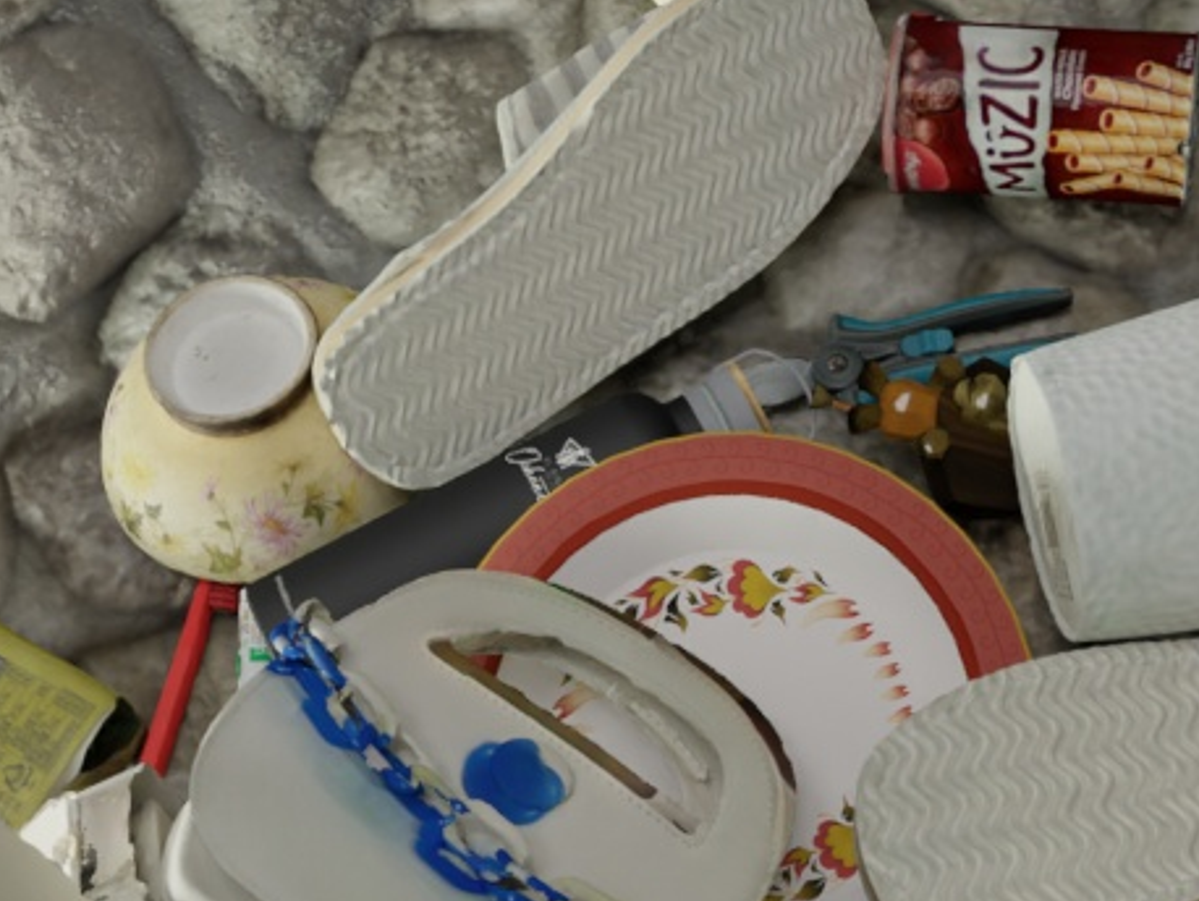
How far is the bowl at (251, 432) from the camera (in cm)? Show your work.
Edges: (249, 276), (249, 584)
True span ≈ 12.5 cm
Apparent span = 584 − 276 = 308 px
Focal length ≈ 2400 px
Distance from the camera = focal length × true span / apparent span = 2400 × 12.5 / 308 = 97.4 cm
